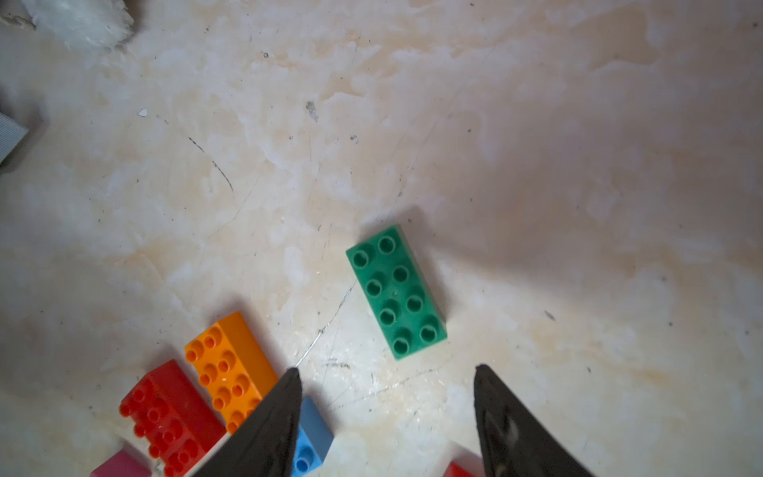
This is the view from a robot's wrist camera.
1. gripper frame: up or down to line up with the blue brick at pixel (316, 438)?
In the end effector's frame, pointing straight at the blue brick at pixel (316, 438) requires the gripper to move down.
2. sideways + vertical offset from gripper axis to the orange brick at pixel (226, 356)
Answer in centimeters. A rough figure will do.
Move the gripper 10 cm to the left and 5 cm down.
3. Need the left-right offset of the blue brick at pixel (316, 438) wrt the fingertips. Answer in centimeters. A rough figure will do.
Approximately 4 cm to the left.
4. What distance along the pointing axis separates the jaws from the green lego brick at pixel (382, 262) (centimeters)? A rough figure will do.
I'd say 7 cm.
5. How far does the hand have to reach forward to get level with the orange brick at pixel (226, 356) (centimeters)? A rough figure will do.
Around 5 cm to go.
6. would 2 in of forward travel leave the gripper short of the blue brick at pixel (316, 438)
Nope
